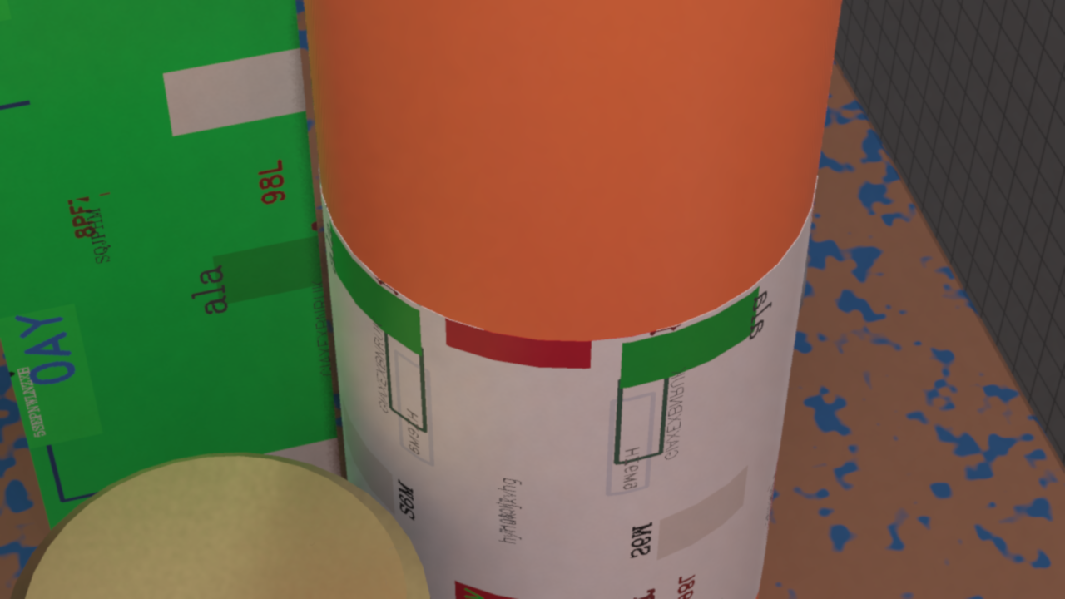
The real-world distance between the surface at (369, 332) and the surface at (312, 146) is approximately 23.9 centimeters.
Comparing the surface at (369, 332) with the surface at (81, 349), the nearer to the camera is the surface at (369, 332).
The estimated depth of the surface at (979, 245) from the camera is 120.6 centimeters.
From where the picture was taken, the surface at (331, 482) is about 39.7 centimeters away.
